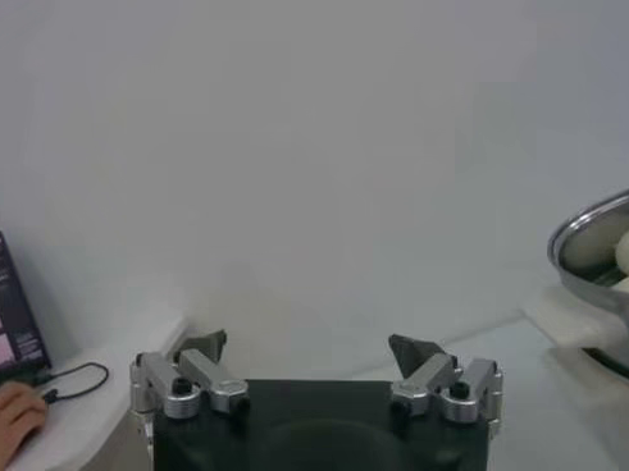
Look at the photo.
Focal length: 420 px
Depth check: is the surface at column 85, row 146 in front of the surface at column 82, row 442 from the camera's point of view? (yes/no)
No

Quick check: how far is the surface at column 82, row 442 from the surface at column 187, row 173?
41.0 cm

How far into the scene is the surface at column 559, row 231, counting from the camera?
43.7 cm

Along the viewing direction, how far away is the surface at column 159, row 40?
64.2 cm

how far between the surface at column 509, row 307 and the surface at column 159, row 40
70.5 cm

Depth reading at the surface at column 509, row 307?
70.6 cm

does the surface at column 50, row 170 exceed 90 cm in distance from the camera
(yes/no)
No

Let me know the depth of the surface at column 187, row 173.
68.0 cm

